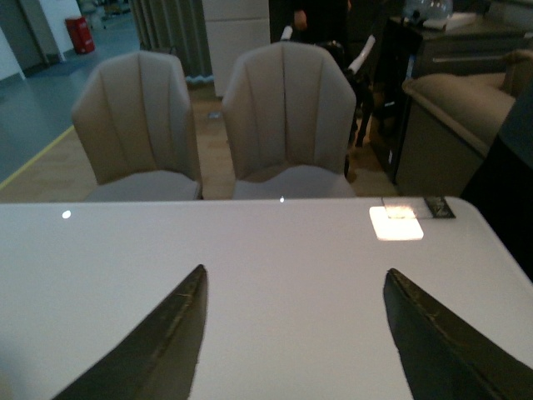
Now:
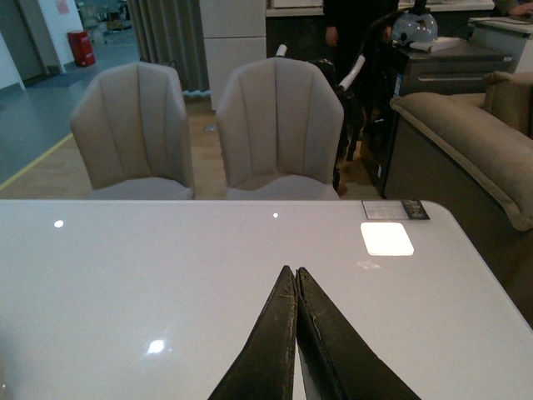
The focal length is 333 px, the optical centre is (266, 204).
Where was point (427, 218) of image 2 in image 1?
[453, 217]
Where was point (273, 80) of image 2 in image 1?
[281, 66]
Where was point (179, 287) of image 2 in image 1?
hidden
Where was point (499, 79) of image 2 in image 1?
[520, 58]
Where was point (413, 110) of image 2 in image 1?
[427, 93]
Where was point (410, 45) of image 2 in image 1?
[424, 23]
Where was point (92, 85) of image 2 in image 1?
[92, 77]
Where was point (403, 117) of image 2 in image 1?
[417, 101]
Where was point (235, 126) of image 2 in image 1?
[242, 116]
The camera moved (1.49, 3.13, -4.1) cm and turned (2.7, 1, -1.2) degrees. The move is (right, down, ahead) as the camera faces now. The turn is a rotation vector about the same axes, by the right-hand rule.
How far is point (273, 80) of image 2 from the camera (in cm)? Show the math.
Same point in image 1: (281, 66)
Lens distortion: small
With the camera's turn undone = (281, 66) rotated by (-2.7, -1, 1.2) degrees = (278, 84)
Disparity in x = 278 - 273 = 5 px, too small to triangulate
Depth by eye ≈ 113.4 cm
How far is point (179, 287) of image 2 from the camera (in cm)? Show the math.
Same point in image 1: hidden, so can't triangulate
Depth by eye ≈ 58.4 cm
